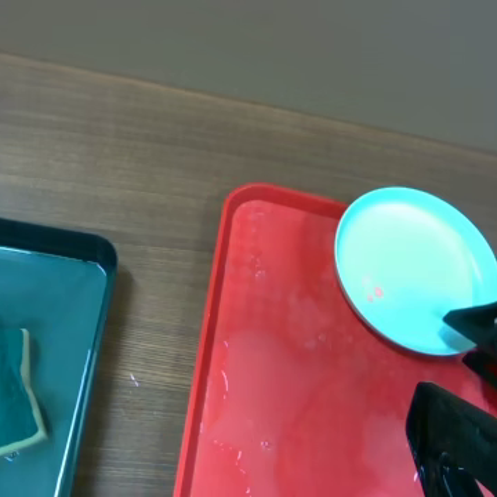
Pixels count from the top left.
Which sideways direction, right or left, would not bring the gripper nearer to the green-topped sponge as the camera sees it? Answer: right
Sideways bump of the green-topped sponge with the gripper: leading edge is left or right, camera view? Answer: left
